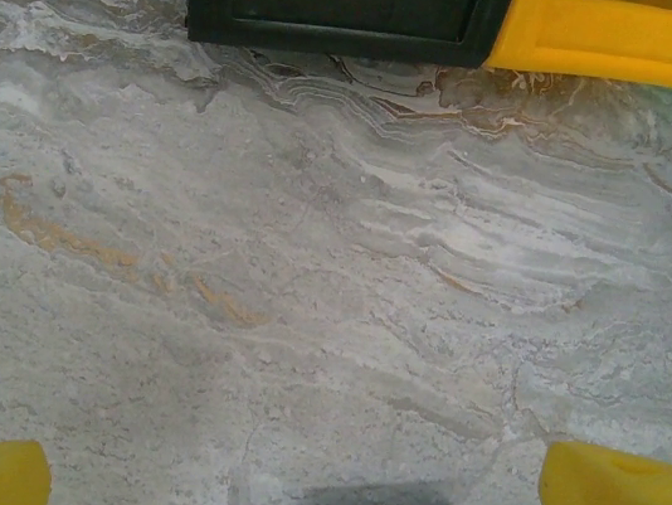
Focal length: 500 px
Input: To be centred horizontally in the shot, must the yellow bin located at x=621, y=30 move to the right or to the left?
Output: left
Input: Should the gripper be moved down or up in the picture so that it moves away from the yellow bin located at x=621, y=30?
Output: down
Input: Does forward motion of 350 millimetres put the gripper's fingertips on the far side of the point level with the yellow bin located at x=621, y=30?
Output: yes
